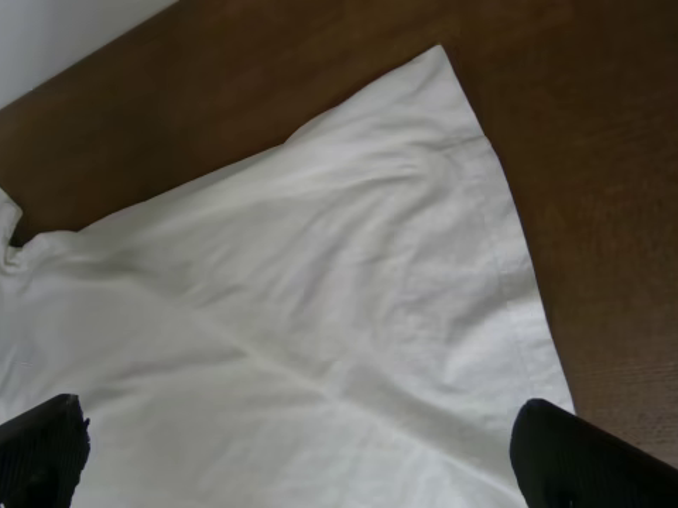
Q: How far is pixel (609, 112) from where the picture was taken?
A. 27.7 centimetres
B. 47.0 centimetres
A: A.
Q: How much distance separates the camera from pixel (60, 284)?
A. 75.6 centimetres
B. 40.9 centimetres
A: B.
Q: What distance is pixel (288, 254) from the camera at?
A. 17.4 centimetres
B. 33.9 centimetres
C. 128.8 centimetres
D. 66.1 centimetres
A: B.
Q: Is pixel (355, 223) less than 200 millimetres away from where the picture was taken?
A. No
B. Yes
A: A.
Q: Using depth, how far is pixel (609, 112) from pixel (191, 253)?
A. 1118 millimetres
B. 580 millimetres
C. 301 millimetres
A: C.
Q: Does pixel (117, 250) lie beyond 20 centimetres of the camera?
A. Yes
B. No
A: A.
